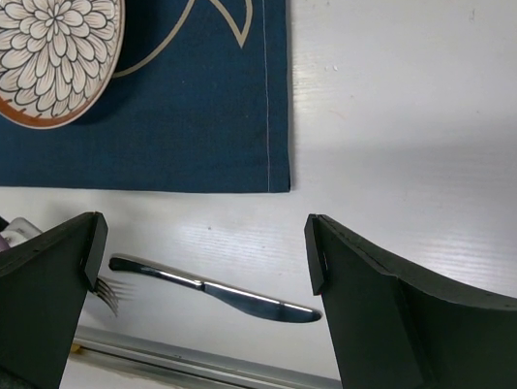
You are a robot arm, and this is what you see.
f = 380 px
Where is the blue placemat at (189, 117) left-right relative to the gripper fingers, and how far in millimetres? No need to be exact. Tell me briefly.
From here, 21mm to the left.
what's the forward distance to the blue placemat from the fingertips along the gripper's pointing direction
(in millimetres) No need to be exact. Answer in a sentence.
I'd say 171mm.
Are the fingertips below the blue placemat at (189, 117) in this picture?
Yes.
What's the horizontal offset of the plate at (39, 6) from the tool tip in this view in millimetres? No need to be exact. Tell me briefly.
Roughly 171mm to the left for the plate.
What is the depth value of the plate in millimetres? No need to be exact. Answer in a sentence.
I'd estimate 366mm.
